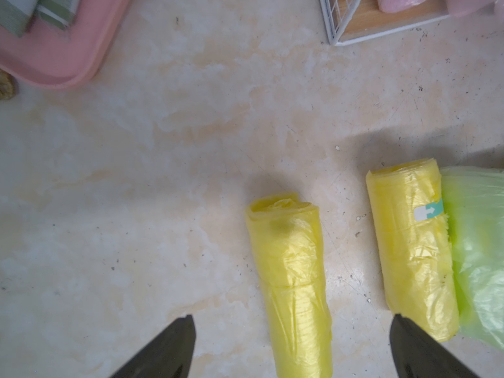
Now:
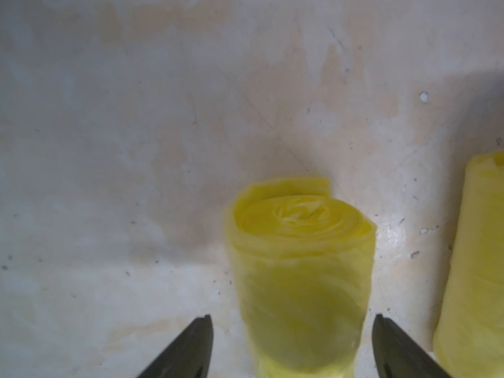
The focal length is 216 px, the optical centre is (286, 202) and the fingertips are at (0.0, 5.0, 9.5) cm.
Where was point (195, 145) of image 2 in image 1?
[226, 183]
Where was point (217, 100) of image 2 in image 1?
[237, 161]
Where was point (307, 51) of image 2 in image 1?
[277, 135]
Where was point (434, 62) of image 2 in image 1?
[338, 132]
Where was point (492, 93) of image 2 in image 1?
[371, 142]
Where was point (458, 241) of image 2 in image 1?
[374, 220]
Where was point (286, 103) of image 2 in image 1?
[270, 158]
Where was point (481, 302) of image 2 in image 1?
[388, 246]
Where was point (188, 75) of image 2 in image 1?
[223, 151]
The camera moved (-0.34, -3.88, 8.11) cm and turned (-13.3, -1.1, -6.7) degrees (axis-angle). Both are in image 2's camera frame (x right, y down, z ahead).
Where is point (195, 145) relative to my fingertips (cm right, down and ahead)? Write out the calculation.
Same point in image 1: (226, 183)
Lens distortion: small
With the camera's turn undone = (226, 183) rotated by (13.3, 1.1, 6.7) degrees = (233, 124)
Disparity in x = 233 - 195 = 38 px
Pixels from centre = 233 - 286 = -53 px
Depth = (focal length * move right - pixels from centre * move ahead) / disparity = (216 * (-0.34) - (-53) * 8.11) / 38 = (-73.44 - (-429.83)) / 38 = 356.39 / 38 = 9.4 cm
Right of the camera: about -4.0 cm
Down from the camera: about -2.3 cm
From the fingertips = (right, down, depth) - fingertips = (-4.0, -2.3, 9.4) - (0.0, 5.0, 9.5) = (-4.0, -7.3, -0.1) cm
If I closed now, would that point be between the fingertips? no
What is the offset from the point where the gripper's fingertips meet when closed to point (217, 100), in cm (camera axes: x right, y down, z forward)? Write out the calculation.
Same point in image 1: (237, 161)
Lens distortion: small
With the camera's turn undone = (237, 161) rotated by (13.3, 1.1, 6.7) degrees = (246, 100)
Disparity in x = 246 - 217 = 29 px
Pixels from centre = 246 - 286 = -40 px
Depth = (focal length * move right - pixels from centre * move ahead) / disparity = (216 * (-0.34) - (-40) * 8.11) / 29 = (-73.44 - (-324.4)) / 29 = 250.96 / 29 = 8.7 cm
Right of the camera: about -2.7 cm
Down from the camera: about -3.8 cm
From the fingertips = (right, down, depth) - fingertips = (-2.7, -3.8, 8.7) - (0.0, 5.0, 9.5) = (-2.7, -8.8, -0.8) cm
If I closed now, would that point be between the fingertips? no
